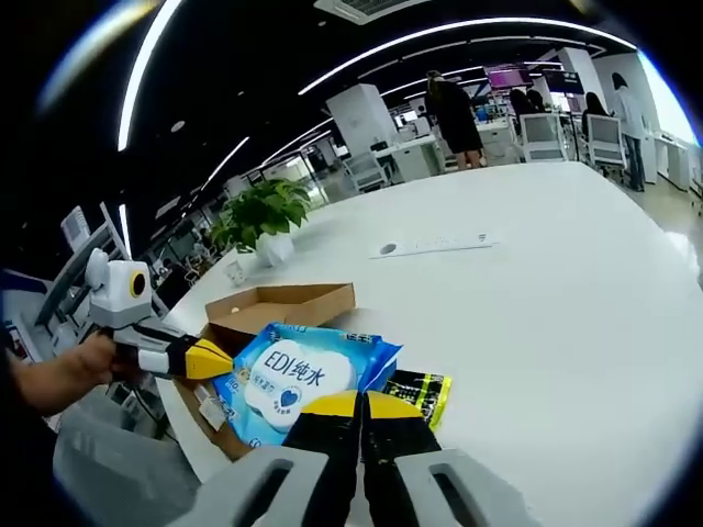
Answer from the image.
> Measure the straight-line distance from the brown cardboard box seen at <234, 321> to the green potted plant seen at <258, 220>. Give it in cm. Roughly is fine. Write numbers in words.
Thirty-nine centimetres
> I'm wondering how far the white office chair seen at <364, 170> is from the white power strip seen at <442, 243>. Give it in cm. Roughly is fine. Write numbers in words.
Three hundred six centimetres
